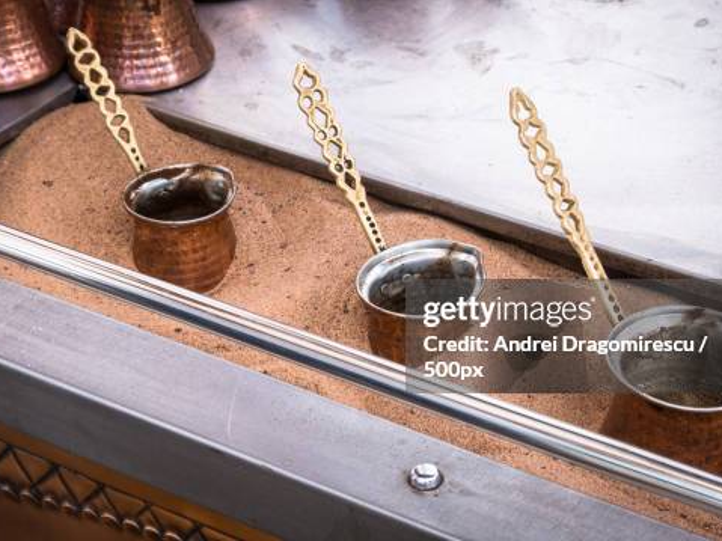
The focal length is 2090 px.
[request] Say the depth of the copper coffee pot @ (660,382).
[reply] It's 36.1 in away.
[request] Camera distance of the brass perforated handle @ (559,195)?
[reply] Close to 37.0 in.
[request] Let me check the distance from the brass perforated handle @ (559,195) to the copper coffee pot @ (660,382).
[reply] They're about 3.7 in apart.
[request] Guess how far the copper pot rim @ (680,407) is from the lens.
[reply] About 34.0 in.
